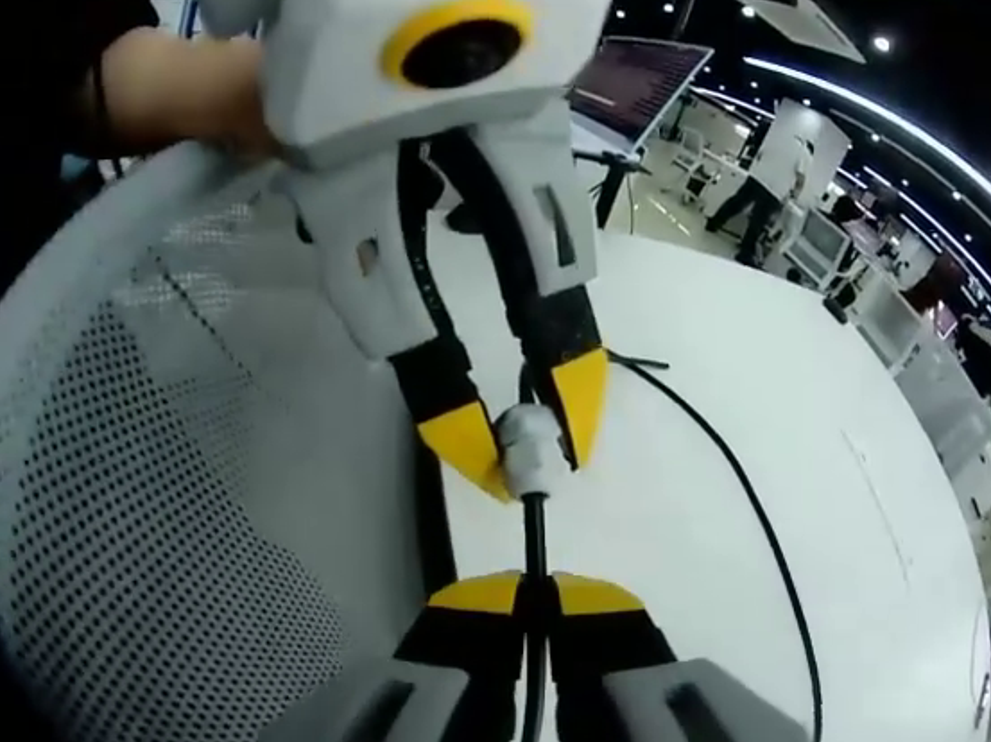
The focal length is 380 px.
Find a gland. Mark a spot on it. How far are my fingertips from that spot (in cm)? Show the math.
Where the fingertips would meet: pixel (555, 580), depth: about 12.5 cm
Gland: pixel (525, 434), depth: about 11.5 cm
Ahead = object depth - fingertip depth = 11.5 - 12.5 = -1.0 cm
Right of the fingertips: about -1.0 cm
Down from the fingertips: about -5.4 cm
Total distance = sqrt(ahead^2 + right^2 + down^2) = sqrt((-1.0)^2 + (-1.0)^2 + (-5.4)^2) = 5.6 cm
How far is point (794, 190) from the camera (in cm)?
258.7
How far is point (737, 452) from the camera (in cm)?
35.1
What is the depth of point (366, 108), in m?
0.055
